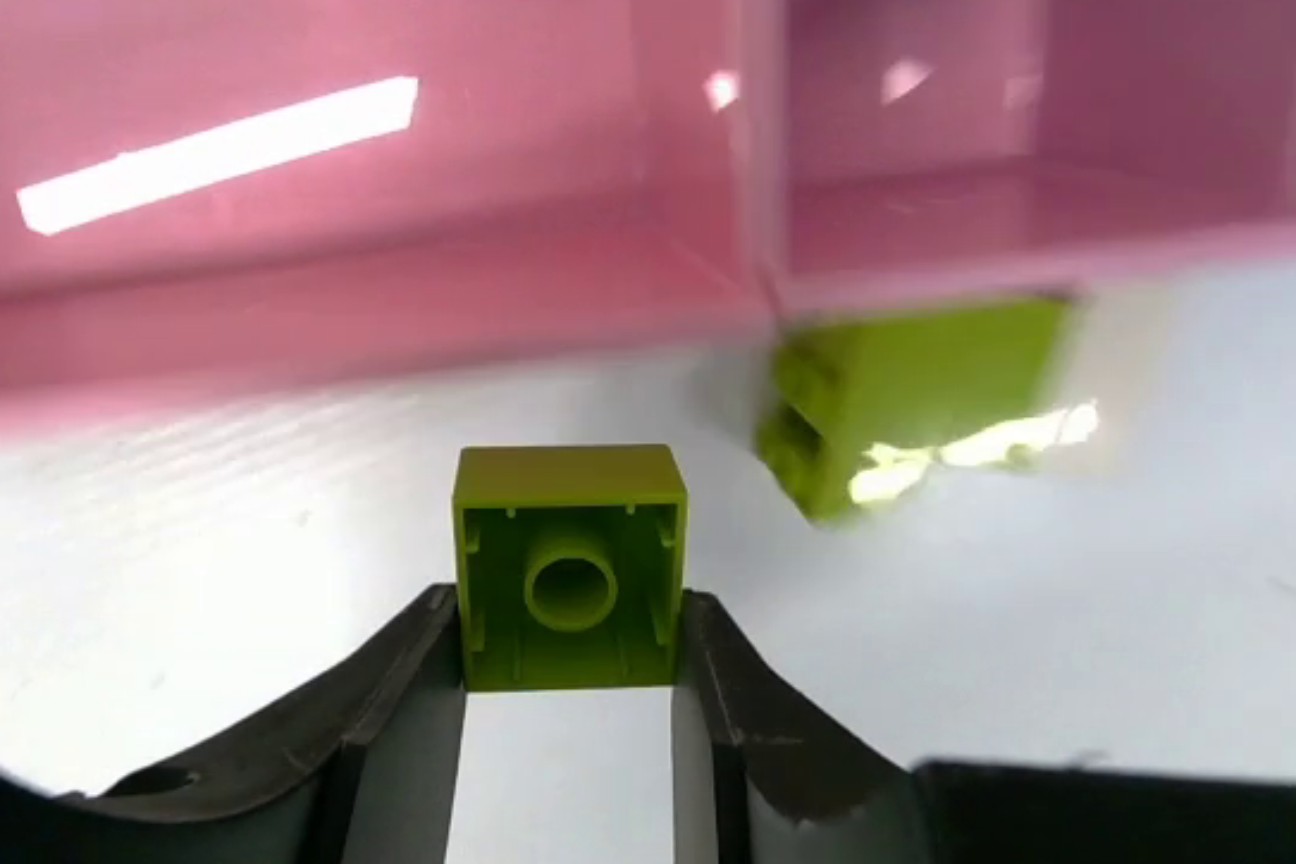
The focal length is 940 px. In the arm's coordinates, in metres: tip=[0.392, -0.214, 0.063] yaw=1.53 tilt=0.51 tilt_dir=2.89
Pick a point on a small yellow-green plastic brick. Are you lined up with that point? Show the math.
Small yellow-green plastic brick: pixel (569, 535)
Spot straight below the gripper: (556, 612)
Offset right in the image ≈ 0.001 m
Offset up in the image ≈ 0.017 m
Image right, in the arm's axes = (cos(yaw), sin(yaw)) = (cos(1.53), sin(1.53)) = (0.041, 0.999)
Image up, in the arm's axes = (-sin(yaw), cos(yaw)) = (-0.999, 0.041)
Move = offset right * image right + offset up * image up = 0.001 * (0.041, 0.999) + 0.017 * (-0.999, 0.041) = (-0.017, 0.002) m
Goal = tip + move = (0.392, -0.214) + (-0.017, 0.002) = (0.375, -0.212) m
Length of the move = sqrt((-0.017)^2 + 0.002^2) = 0.017 m
Lined up (within 0.02 m)? 0.017 < 0.02, so yes
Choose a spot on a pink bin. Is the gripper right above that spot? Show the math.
Pink bin: pixel (309, 237)
Spot straight below the gripper: (556, 612)
Offset right in the image ≈ -0.041 m
Offset up in the image ≈ 0.053 m
Image right, in the arm's axes = (cos(yaw), sin(yaw)) = (cos(1.53), sin(1.53)) = (0.041, 0.999)
Image up, in the arm's axes = (-sin(yaw), cos(yaw)) = (-0.999, 0.041)
Move = offset right * image right + offset up * image up = -0.041 * (0.041, 0.999) + 0.053 * (-0.999, 0.041) = (-0.055, -0.039) m
Goal = tip + move = (0.392, -0.214) + (-0.055, -0.039) = (0.337, -0.253) m
Length of the move = sqrt((-0.055)^2 + (-0.039)^2) = 0.067 m
Lined up (within 0.02 m)? 0.067 >= 0.02, so no
